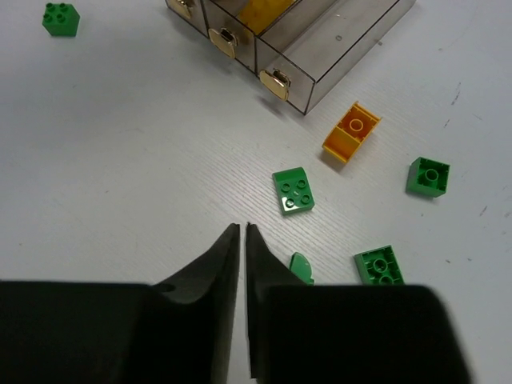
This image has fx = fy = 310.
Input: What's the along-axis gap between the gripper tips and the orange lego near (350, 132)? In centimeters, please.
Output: The orange lego near (350, 132) is 16.6 centimetres ahead.
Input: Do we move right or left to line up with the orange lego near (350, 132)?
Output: Right, no doubt.
